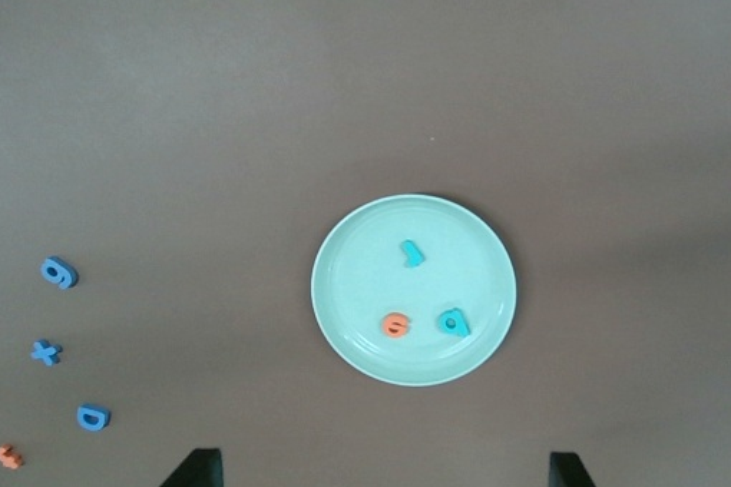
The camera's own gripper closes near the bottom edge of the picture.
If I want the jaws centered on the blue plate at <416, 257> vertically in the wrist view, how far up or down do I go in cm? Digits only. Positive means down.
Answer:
-2.1
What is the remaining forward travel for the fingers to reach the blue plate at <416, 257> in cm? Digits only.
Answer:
38.6
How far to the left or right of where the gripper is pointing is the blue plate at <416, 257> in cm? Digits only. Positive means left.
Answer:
-0.3
